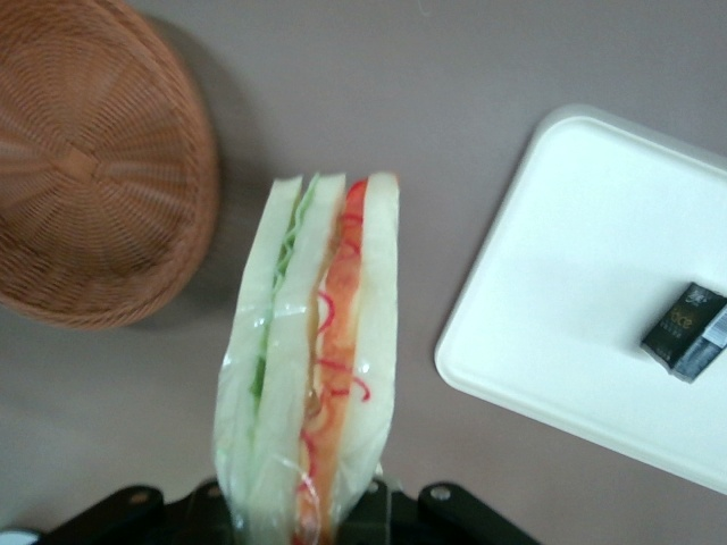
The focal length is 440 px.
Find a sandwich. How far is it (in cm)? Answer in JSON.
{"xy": [303, 411], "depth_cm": 10.3}
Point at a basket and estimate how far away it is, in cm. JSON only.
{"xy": [109, 186], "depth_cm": 40.8}
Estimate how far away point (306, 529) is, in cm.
9.4
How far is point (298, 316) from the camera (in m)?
0.113
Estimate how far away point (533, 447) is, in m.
0.449
